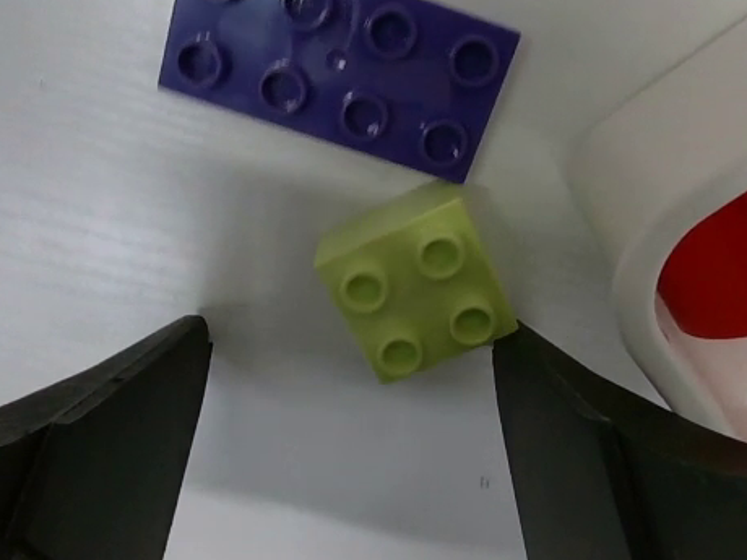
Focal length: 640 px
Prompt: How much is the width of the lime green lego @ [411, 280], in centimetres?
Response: 3.0 cm

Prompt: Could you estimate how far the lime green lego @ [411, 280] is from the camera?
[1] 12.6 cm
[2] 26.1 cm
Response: 1

